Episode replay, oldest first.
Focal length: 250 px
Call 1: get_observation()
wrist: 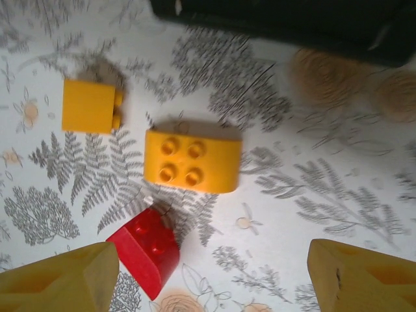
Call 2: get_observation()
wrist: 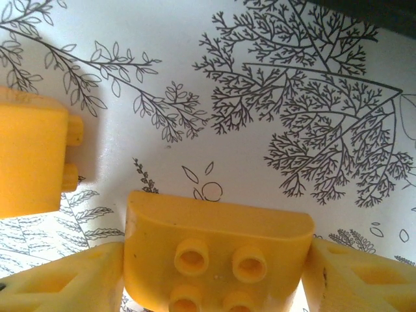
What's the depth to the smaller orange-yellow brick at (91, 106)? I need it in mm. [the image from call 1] 156 mm
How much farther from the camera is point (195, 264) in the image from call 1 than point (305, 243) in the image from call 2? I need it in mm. 101 mm
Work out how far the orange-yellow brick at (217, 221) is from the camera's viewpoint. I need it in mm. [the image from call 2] 77 mm
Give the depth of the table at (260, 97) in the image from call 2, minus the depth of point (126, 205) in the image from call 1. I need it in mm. -107 mm
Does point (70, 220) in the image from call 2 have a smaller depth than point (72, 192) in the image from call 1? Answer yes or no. yes
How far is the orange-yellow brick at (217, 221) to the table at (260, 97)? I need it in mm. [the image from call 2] 40 mm
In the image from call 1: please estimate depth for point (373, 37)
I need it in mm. 101 mm
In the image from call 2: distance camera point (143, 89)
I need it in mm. 79 mm
